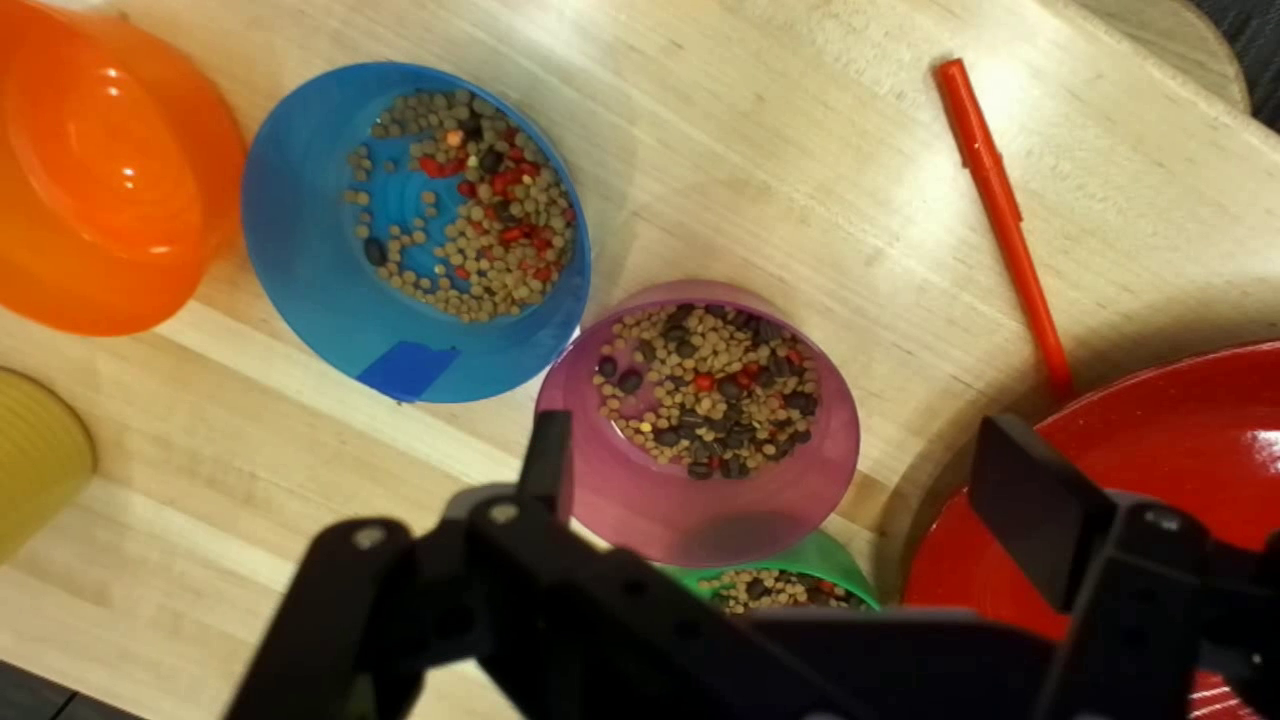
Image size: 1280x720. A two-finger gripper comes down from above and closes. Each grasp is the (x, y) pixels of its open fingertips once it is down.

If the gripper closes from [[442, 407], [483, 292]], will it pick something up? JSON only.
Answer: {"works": true}

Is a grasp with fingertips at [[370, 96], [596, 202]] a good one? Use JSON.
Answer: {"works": false, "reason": "too_narrow"}

